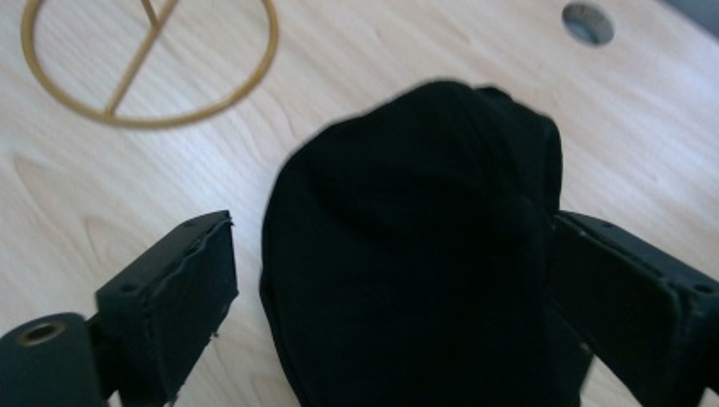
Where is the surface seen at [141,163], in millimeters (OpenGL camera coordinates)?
(-129, 23, -218)

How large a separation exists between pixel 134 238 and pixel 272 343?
9.6 cm

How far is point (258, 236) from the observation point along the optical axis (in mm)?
214

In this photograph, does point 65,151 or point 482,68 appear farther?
point 482,68

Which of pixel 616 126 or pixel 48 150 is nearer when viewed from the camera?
pixel 48 150

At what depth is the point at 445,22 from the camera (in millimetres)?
293

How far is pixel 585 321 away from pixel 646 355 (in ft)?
0.046

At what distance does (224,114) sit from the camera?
23.7 centimetres

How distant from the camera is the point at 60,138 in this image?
216 millimetres

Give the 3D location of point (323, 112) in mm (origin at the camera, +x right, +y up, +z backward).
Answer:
(-24, 61, -248)

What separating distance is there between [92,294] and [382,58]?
0.234 meters

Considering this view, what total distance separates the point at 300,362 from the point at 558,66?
0.957ft

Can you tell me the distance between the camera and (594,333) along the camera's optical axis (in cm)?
7.4

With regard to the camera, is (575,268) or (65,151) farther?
(65,151)

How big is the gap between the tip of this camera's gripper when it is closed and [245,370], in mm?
130

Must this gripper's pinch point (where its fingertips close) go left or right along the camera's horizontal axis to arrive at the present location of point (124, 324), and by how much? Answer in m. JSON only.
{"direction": "left", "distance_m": 0.046}

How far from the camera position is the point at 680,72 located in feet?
1.040

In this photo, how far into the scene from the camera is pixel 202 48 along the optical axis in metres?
0.251

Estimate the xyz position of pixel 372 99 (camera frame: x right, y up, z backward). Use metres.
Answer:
(0.009, 0.073, -0.258)

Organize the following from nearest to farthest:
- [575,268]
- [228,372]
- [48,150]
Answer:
[575,268] → [228,372] → [48,150]

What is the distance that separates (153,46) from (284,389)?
0.231 metres

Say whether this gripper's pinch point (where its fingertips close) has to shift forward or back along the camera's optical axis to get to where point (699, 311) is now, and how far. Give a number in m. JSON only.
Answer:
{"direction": "back", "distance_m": 0.058}

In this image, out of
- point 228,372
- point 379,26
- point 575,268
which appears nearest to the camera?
point 575,268

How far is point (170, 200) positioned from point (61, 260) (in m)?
0.061

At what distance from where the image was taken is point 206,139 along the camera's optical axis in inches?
9.02

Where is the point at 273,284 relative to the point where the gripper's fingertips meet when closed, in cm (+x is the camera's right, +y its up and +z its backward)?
(-5.2, -3.5, -7.7)

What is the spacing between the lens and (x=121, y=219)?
205 millimetres
